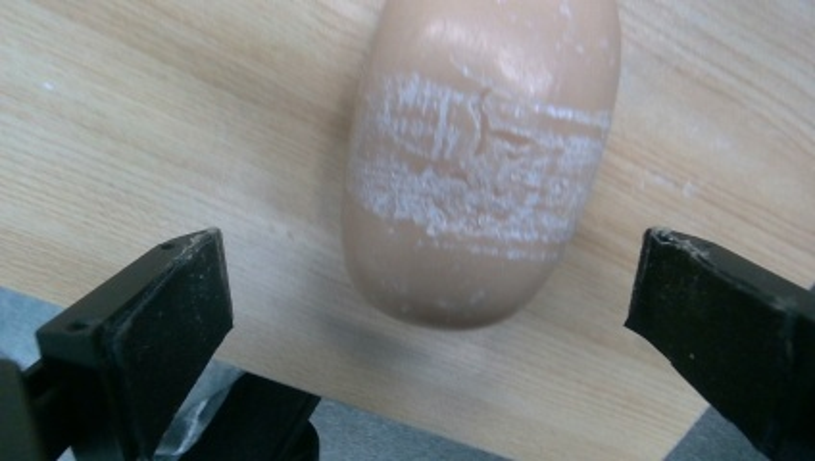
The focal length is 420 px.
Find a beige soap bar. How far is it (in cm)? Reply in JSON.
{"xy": [487, 87], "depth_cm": 8.2}
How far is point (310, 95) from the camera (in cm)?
10.8
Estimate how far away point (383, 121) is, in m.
0.087
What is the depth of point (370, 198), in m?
0.092
